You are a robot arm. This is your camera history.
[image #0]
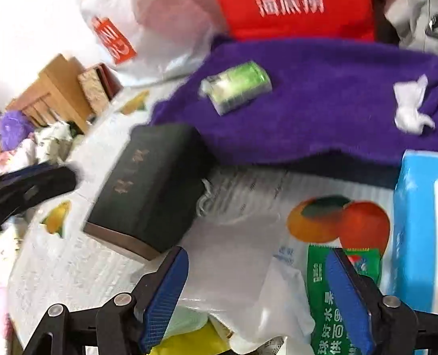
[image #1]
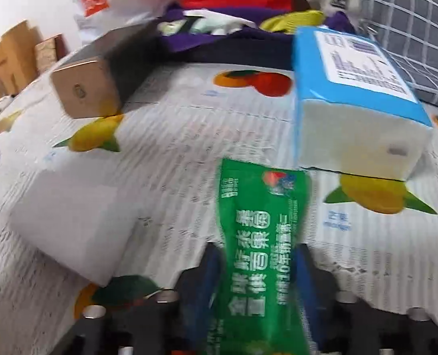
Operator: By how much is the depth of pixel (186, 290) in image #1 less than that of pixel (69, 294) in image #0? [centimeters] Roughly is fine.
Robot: 15 cm
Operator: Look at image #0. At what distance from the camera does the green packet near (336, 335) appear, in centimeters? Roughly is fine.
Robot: 12 cm
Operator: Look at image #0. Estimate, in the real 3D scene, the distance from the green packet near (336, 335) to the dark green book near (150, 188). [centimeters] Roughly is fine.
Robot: 17 cm
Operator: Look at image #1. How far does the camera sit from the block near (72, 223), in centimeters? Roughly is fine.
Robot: 11 cm
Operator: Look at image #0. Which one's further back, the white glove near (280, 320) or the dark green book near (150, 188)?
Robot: The dark green book
